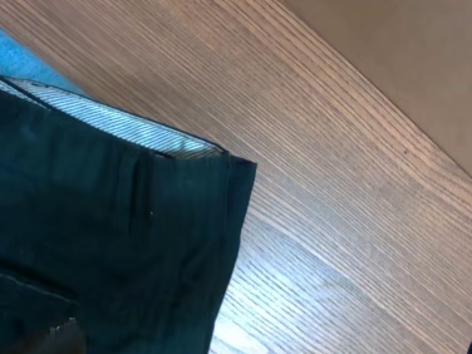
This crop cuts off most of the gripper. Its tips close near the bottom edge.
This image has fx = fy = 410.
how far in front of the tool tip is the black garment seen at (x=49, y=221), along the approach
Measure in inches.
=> roughly 5.4 in
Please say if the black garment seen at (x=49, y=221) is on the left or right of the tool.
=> left
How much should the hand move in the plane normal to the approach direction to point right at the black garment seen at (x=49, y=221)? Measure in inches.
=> 5.3 in to the left, 1.8 in down
